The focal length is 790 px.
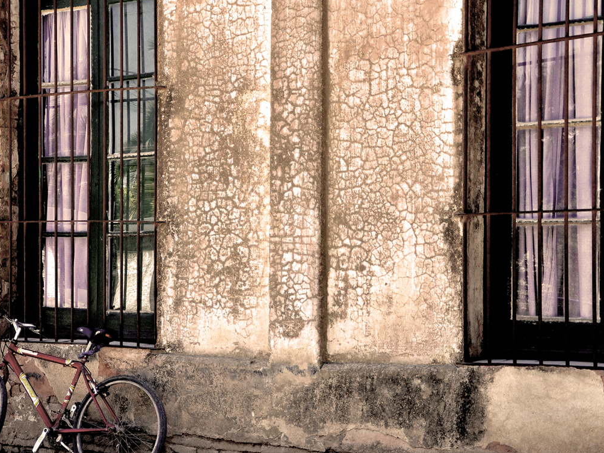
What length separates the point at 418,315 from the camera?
15.6 ft

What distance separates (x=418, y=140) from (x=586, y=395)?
1.71m

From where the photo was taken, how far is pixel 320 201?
494cm

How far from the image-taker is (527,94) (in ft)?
16.0

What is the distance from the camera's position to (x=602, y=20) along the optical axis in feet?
15.4

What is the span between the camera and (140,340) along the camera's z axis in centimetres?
552

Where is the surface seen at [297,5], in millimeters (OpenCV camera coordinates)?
(-32, -1391, 5001)

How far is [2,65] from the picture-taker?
19.5ft

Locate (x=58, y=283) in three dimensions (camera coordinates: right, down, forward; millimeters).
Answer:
(-1880, 440, 5922)

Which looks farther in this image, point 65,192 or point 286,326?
point 65,192

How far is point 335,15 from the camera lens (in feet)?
16.4

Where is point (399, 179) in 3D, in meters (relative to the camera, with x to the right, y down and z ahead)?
(0.59, -0.28, 4.83)

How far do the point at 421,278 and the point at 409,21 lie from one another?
155cm

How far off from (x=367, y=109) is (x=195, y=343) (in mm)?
1917

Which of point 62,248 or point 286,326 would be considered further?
point 62,248

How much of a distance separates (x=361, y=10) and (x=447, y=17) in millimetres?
533

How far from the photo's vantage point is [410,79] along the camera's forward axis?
4.84 m

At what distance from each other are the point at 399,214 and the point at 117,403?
2.33m

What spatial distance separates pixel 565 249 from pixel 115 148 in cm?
320

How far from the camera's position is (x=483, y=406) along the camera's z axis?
4.56m
